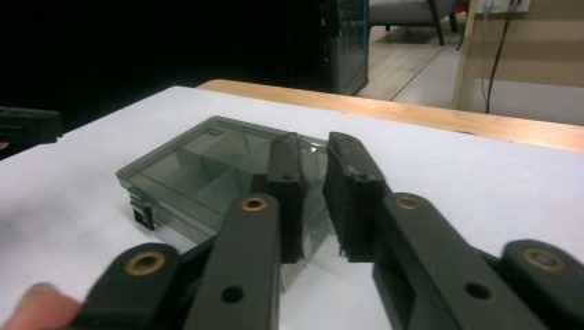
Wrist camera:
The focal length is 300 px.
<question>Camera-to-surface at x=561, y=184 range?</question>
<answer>260 millimeters</answer>
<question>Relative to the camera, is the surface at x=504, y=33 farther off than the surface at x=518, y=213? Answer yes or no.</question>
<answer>yes</answer>
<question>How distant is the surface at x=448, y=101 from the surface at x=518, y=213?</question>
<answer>1942 millimeters</answer>
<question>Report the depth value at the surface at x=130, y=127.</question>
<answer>490 millimeters</answer>
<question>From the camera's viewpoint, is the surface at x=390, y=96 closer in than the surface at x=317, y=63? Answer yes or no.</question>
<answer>no</answer>
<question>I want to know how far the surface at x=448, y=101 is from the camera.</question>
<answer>1934 millimeters</answer>
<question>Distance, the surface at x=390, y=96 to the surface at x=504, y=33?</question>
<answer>921 millimeters</answer>
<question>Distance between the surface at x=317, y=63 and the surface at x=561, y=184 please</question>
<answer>1416 millimeters</answer>
